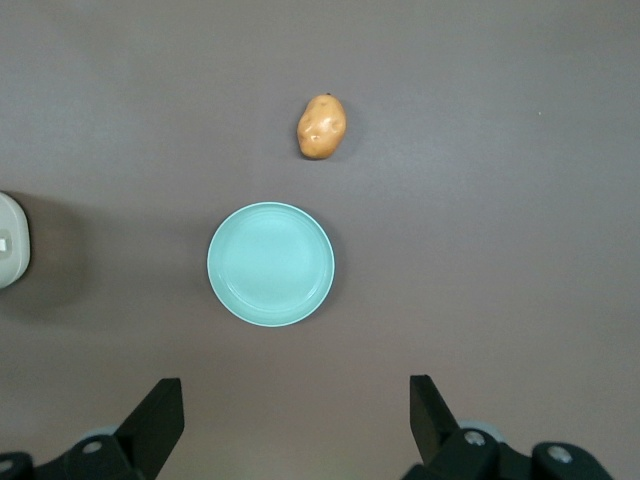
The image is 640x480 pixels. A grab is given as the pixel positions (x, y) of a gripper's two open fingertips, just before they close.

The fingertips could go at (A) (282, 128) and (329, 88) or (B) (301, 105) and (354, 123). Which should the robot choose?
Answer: B

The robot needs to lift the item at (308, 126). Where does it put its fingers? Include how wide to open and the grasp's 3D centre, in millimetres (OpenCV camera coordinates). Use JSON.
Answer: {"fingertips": [[296, 115], [348, 142]], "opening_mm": 87, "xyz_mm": [-3, -164, 567]}

